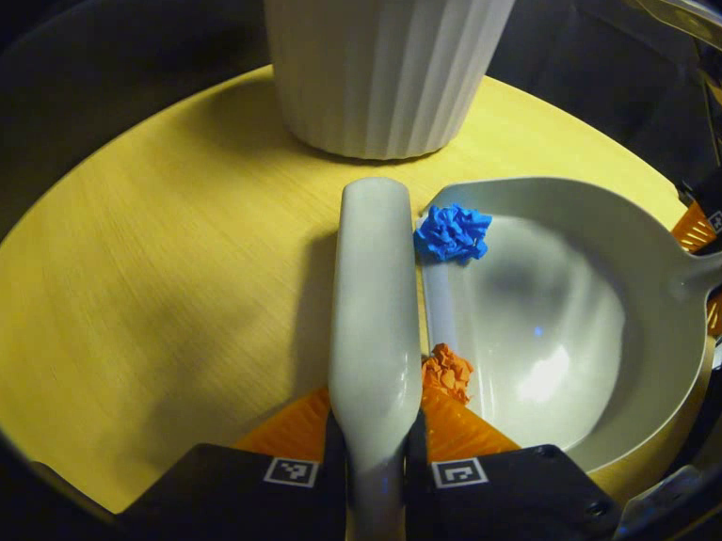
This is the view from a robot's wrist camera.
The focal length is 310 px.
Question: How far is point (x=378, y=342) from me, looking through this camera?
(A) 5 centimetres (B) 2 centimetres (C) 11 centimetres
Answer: C

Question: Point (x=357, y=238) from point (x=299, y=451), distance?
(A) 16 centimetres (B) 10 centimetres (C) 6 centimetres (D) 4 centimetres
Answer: B

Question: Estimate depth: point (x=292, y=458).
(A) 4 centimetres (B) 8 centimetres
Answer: B

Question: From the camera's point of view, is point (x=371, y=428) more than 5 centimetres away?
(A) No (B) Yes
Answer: B

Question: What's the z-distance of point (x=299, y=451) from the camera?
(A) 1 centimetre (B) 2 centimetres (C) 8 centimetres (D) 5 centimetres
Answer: C

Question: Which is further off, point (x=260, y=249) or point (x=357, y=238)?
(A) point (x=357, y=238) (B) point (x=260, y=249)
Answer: B

